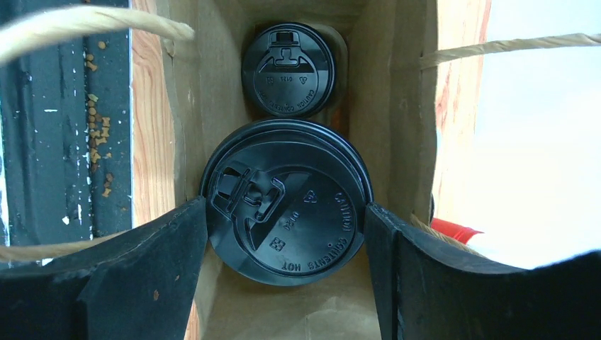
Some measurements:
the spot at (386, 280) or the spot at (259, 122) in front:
The spot at (386, 280)
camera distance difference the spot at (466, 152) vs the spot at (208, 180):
21.6 in
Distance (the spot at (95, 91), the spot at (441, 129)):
23.5 in
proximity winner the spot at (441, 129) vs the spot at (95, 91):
The spot at (95, 91)
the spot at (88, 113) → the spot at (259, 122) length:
9.8 in
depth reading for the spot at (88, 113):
11.7 in
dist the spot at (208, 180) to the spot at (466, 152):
27.5 in
